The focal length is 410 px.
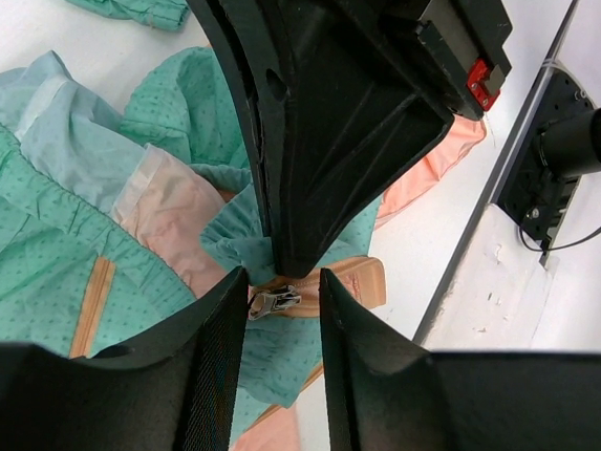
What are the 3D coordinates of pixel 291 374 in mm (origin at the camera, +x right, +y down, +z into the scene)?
(-4, 71, 194)

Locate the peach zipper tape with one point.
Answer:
(358, 281)

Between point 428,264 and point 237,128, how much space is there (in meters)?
0.22

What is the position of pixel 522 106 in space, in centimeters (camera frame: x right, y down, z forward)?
(24.4, -13.1, 44.8)

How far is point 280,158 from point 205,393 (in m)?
0.07

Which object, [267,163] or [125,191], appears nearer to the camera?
[267,163]

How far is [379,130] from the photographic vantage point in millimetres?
131

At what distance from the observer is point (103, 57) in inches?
10.86

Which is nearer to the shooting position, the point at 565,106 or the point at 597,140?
the point at 597,140

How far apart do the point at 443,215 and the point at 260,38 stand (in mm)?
327

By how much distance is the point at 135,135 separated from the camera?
0.24 metres

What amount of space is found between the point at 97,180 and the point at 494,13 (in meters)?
0.17

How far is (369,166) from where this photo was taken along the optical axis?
0.455ft

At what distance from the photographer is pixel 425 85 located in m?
0.12

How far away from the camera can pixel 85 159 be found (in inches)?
7.16

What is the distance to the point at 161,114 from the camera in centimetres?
24.0

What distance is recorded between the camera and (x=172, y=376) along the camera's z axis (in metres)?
0.07
